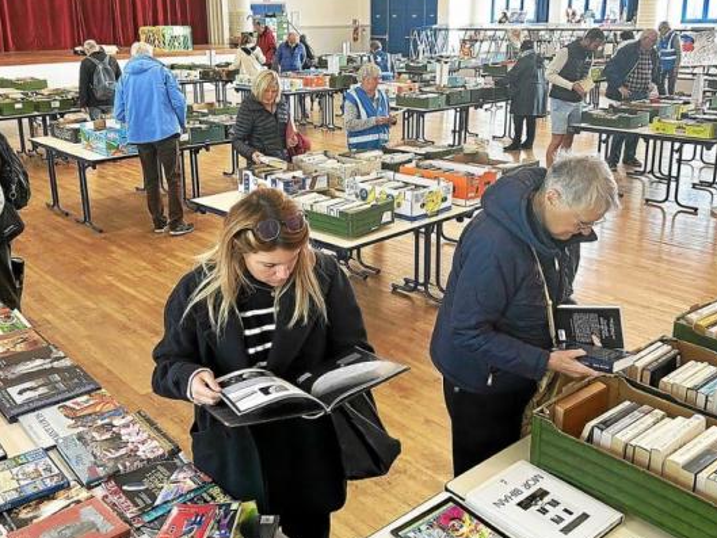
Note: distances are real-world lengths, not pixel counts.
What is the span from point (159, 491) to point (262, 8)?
19334 millimetres

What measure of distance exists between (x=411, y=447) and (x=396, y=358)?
93 cm

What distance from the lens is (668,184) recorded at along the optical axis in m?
7.47

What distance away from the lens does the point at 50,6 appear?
16191mm

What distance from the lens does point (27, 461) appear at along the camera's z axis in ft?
6.36

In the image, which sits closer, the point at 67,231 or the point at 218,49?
the point at 67,231

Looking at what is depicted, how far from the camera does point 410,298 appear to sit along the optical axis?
5200 mm

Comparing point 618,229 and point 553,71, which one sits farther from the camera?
point 553,71

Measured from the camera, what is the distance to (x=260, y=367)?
6.45 ft

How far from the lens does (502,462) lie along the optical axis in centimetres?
198

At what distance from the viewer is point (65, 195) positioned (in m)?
7.92

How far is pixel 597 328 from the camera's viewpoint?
2.28 meters

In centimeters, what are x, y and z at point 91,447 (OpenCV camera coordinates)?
(-70, 47, 201)

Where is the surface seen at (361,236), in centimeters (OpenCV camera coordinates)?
(1, -18, 424)

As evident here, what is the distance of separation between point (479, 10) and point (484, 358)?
19.9m

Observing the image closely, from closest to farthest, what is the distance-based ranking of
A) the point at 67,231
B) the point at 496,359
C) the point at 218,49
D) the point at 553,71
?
the point at 496,359 < the point at 67,231 < the point at 553,71 < the point at 218,49

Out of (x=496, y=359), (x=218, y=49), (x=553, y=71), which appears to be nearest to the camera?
(x=496, y=359)

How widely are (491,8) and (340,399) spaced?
20.2m

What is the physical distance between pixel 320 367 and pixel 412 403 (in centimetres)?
191

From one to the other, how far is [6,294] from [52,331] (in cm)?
104

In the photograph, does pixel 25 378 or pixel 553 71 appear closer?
pixel 25 378

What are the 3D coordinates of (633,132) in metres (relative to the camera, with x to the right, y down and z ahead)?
(2.63, -1.31, 7.51)

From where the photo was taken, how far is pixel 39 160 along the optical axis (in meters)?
9.61
